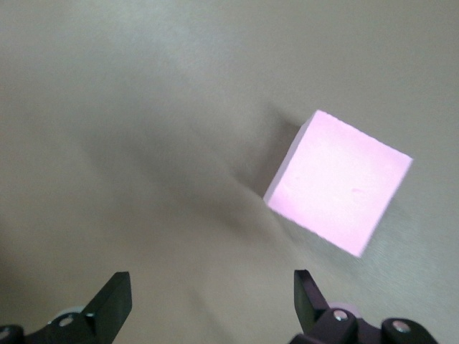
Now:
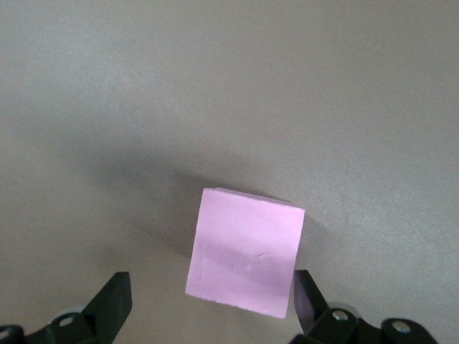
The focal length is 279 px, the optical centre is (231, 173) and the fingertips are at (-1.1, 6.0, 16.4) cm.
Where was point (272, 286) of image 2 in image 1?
[356, 222]
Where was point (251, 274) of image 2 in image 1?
[338, 205]
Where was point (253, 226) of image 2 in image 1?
[355, 160]
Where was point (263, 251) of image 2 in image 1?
[357, 187]
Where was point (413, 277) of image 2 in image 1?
out of view
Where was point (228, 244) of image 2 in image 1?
[325, 169]
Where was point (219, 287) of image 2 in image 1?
[302, 209]
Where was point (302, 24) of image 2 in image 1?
out of view
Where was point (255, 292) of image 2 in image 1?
[337, 224]
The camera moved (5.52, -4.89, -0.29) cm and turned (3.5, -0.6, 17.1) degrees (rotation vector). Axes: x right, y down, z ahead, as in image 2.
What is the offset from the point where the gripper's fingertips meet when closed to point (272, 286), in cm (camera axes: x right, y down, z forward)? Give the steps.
Same point in image 1: (356, 222)
Lens distortion: small
Corrected for the turn = (356, 222) rotated by (-3.5, 0.6, -17.1) degrees = (372, 200)
Disparity in x = 372 - 272 = 100 px
Pixels from centre = 372 - 231 = 141 px
Depth = (focal length · move right - pixels from centre · move ahead) / disparity = (279 · 5.52 - 141 · (-0.29)) / 100 = (1540.08 - (-40.89)) / 100 = 1580.97 / 100 = 15.8 cm
Right of the camera = (x - centre x) · depth / focal length = (272 - 231) · 15.8 / 279 = 2.3 cm
Down from the camera = (y - centre y) · depth / focal length = (286 - 173) · 15.8 / 279 = 6.4 cm
From the fingertips = (right, down, depth) - fingertips = (2.3, 6.4, 15.8) - (-1.1, 6.0, 16.4) = (3.4, 0.4, -0.6) cm
Is that point where the fingertips would close? maybe
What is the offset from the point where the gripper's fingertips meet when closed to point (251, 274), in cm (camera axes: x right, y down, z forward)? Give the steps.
Same point in image 1: (338, 205)
Lens distortion: small
Corrected for the turn = (338, 205) rotated by (-3.5, 0.6, -17.1) degrees = (349, 189)
Disparity in x = 349 - 251 = 98 px
Pixels from centre = 349 - 231 = 118 px
Depth = (focal length · move right - pixels from centre · move ahead) / disparity = (279 · 5.52 - 118 · (-0.29)) / 98 = (1540.08 - (-34.22)) / 98 = 1574.3 / 98 = 16.1 cm
Right of the camera = (x - centre x) · depth / focal length = (251 - 231) · 16.1 / 279 = 1.2 cm
Down from the camera = (y - centre y) · depth / focal length = (274 - 173) · 16.1 / 279 = 5.8 cm
From the fingertips = (right, down, depth) - fingertips = (1.2, 5.8, 16.1) - (-1.1, 6.0, 16.4) = (2.3, -0.2, -0.3) cm
Is that point where the fingertips would close? maybe
